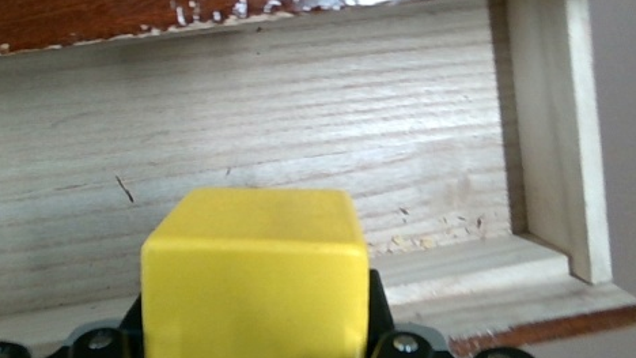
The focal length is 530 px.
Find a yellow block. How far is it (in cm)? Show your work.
Location: (254, 274)
Endpoints: (143, 309), (367, 309)
Size in the image = 367 − 143 = 224 px
True size ≈ 5.0 cm
Distance = focal length × true size / size in the image = 530 × 5.0 / 224 = 11.8 cm
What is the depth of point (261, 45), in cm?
25.9
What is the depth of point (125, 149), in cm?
25.3
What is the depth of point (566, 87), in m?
0.227
